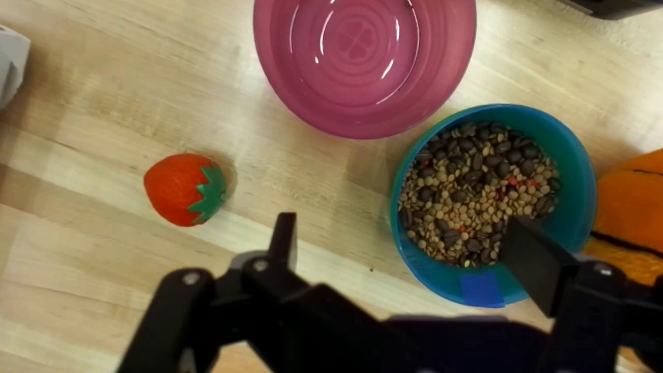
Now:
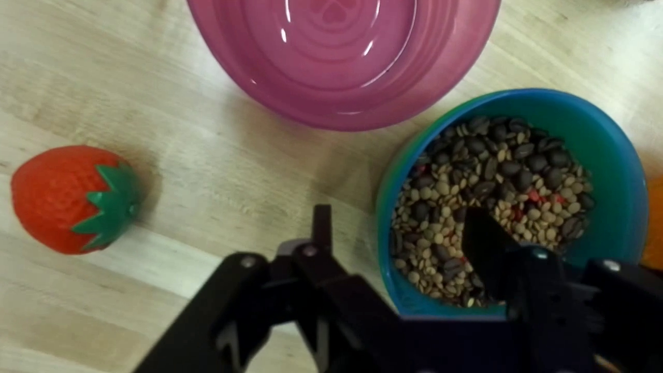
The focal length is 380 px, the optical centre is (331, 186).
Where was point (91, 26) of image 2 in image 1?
[189, 70]
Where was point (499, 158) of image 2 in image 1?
[484, 153]
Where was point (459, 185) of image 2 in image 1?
[454, 174]
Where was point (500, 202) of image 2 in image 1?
[486, 186]
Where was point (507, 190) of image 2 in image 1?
[491, 177]
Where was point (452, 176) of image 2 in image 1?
[449, 168]
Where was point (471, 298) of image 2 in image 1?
[467, 260]
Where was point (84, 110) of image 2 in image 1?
[185, 128]
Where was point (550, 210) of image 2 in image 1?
[526, 192]
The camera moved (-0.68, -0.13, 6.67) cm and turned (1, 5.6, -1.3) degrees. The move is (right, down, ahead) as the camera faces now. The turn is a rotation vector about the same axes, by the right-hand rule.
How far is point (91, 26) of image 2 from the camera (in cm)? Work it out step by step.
Same point in image 1: (189, 70)
Lens distortion: small
With the camera's turn undone = (189, 70) rotated by (-1, -5.6, 1.3) degrees = (149, 69)
Shift in x = 149 - 91 = 58 px
Pixels from centre = 149 - 331 = -182 px
Depth = (focal length * move right - pixels from centre * move ahead) / shift = (380 * (-0.68) - (-182) * 6.67) / 58 = (-258.4 - (-1213.94)) / 58 = 955.54 / 58 = 16.5 cm
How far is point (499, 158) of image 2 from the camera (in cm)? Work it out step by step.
Same point in image 1: (484, 153)
Lens distortion: small
With the camera's turn undone = (484, 153) rotated by (-1, -5.6, 1.3) degrees = (443, 164)
Shift in x = 443 - 499 = -56 px
Pixels from centre = 443 - 331 = 112 px
Depth = (focal length * move right - pixels from centre * move ahead) / shift = (380 * (-0.68) - 112 * 6.67) / (-56) = (-258.4 - 747.04) / (-56) = -1005.44 / (-56) = 18.0 cm
